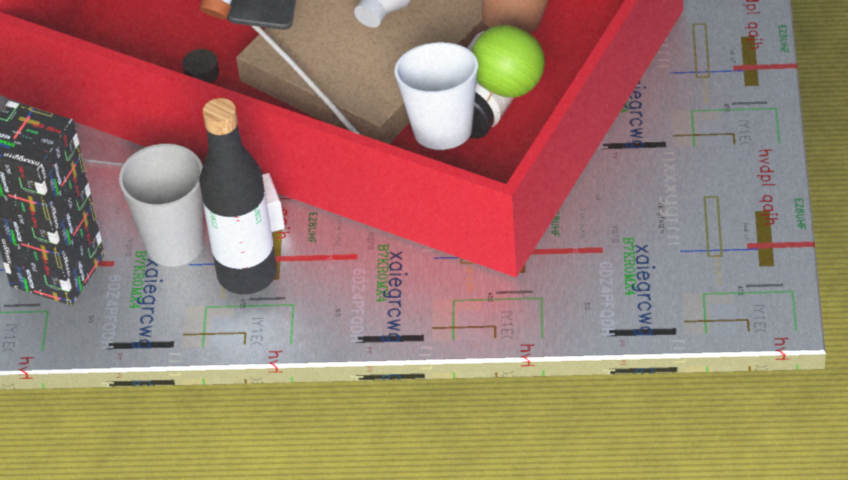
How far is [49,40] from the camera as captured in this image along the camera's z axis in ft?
9.14

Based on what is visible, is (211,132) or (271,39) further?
(271,39)

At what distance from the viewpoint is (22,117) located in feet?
8.55

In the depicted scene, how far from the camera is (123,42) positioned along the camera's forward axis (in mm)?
2938

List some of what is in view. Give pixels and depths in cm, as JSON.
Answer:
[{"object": "cup", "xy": [438, 93], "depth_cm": 268.1}, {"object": "bottle", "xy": [235, 206], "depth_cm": 261.0}]

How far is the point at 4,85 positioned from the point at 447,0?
469 millimetres

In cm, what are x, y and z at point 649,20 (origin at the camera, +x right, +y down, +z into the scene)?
(22.9, -22.3, 282.4)

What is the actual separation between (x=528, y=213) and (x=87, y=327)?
0.44 m

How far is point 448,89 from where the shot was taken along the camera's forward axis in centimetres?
268.4

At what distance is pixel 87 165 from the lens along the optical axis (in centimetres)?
283.3

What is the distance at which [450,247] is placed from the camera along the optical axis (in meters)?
2.71

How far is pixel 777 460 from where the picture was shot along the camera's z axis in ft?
11.53

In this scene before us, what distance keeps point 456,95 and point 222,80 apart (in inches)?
12.43

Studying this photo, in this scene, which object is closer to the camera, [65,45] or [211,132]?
[211,132]

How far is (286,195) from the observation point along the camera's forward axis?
9.135ft

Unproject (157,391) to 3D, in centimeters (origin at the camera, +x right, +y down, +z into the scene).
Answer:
(-35.0, 19.9, 364.8)

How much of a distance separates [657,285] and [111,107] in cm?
58.7
